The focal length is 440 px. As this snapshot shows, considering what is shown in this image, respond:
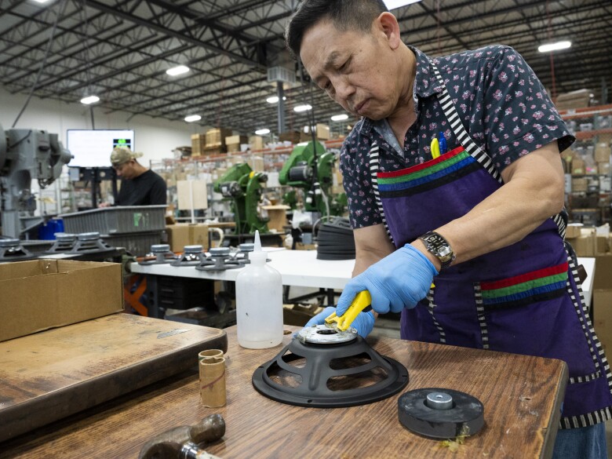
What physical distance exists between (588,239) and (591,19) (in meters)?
9.48

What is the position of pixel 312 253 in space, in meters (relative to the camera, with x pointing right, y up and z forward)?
(0.04, -0.15, 2.75)

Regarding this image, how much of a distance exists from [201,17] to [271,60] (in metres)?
2.41

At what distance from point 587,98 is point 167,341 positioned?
27.6 ft

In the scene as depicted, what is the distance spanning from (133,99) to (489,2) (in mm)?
12081

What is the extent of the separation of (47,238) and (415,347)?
310cm

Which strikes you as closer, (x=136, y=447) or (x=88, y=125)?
(x=136, y=447)

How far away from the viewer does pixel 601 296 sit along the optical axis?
2.63 meters

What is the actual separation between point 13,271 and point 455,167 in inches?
43.7

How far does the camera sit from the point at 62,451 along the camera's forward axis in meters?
0.56

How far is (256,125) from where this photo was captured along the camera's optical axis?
816 inches

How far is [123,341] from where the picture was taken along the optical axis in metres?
0.83

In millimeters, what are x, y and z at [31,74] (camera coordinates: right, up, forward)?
(-8023, 4524, 13130)

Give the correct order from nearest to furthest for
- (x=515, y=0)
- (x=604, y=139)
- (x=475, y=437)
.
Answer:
1. (x=475, y=437)
2. (x=604, y=139)
3. (x=515, y=0)

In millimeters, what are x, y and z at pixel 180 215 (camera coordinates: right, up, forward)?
(-2442, 276, 8709)

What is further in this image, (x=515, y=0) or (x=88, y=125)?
(x=88, y=125)

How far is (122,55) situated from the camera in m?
12.0

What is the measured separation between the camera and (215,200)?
8.49 meters

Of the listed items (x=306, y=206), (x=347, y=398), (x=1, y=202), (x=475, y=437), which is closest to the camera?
(x=475, y=437)

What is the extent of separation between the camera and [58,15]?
2.98m

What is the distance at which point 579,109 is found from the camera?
6.69 metres

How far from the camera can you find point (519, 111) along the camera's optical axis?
2.95 ft

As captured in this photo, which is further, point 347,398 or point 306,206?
point 306,206
